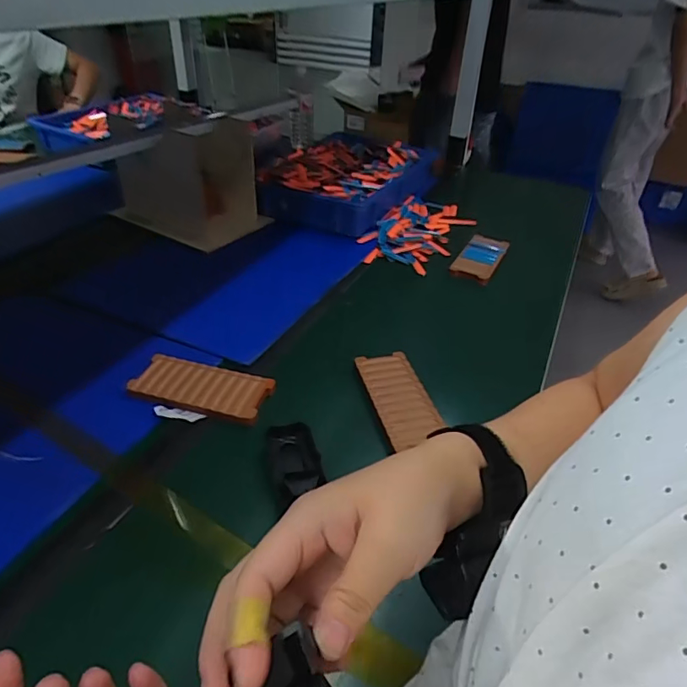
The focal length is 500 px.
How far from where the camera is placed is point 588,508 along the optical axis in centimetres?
19.3

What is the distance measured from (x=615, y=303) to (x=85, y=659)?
94.61 inches

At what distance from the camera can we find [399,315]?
62.52 inches

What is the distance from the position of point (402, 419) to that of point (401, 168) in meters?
0.775

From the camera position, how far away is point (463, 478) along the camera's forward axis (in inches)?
10.40

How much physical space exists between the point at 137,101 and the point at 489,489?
191.1 centimetres

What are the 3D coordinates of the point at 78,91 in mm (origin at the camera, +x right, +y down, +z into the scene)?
(-1032, -980, 1945)

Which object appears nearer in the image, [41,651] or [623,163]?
[41,651]

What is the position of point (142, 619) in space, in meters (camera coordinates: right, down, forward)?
(-0.189, 0.259, 0.470)

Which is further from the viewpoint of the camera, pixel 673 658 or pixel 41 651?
pixel 41 651

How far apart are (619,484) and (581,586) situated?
0.131ft

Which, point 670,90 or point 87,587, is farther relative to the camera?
point 670,90

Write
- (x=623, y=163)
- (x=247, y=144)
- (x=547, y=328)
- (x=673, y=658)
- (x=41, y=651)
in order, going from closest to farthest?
(x=673, y=658) → (x=41, y=651) → (x=247, y=144) → (x=547, y=328) → (x=623, y=163)

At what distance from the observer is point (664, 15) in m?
1.847

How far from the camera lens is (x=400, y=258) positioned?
99.8cm

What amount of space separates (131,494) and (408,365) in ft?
1.246

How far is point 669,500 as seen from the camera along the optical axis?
16.8cm

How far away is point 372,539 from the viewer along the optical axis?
0.221m

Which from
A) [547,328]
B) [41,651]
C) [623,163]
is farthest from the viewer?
[623,163]

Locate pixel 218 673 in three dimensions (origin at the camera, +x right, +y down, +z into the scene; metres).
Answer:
(-0.050, 0.131, 0.199)

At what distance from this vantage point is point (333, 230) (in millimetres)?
1065

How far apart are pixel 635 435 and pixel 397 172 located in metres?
1.057

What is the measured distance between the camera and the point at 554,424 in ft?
1.045
